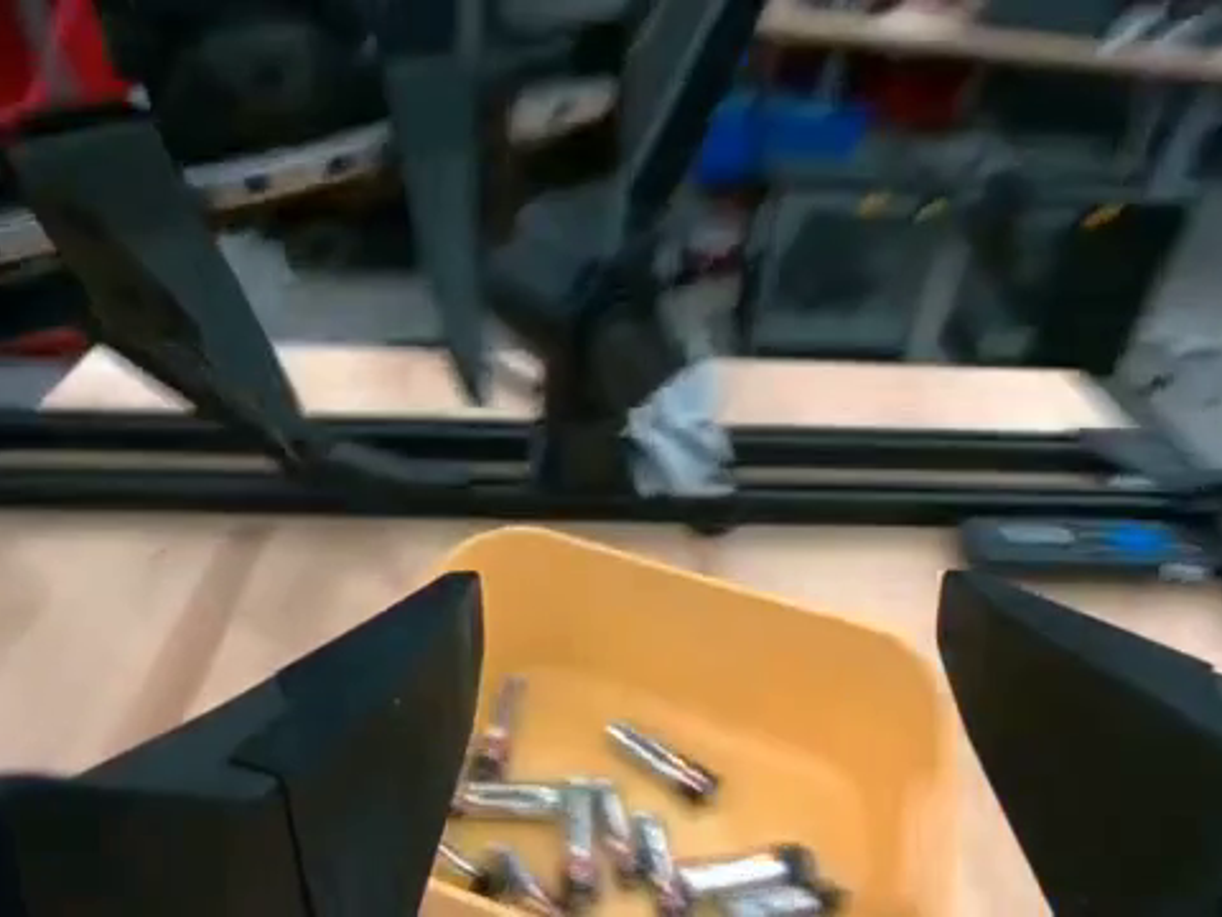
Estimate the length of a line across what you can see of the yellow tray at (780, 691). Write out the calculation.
Actual span ≈ 9.9 cm
Edge pixels: (668, 824), (745, 592)
Span in pixels = √((745 - 668)² + (824 - 592)²) = 244 px
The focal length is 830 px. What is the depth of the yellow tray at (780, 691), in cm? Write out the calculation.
Distance = focal length · actual span / span in pixels = 830 · 9.9 / 244 = 33.7 cm
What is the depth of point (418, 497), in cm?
45.1
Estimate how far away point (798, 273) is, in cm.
216.5
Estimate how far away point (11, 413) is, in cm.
46.5
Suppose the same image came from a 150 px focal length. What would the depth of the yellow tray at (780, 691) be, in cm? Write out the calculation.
Distance = focal length · actual span / span in pixels = 150 · 9.9 / 244 = 6.1 cm
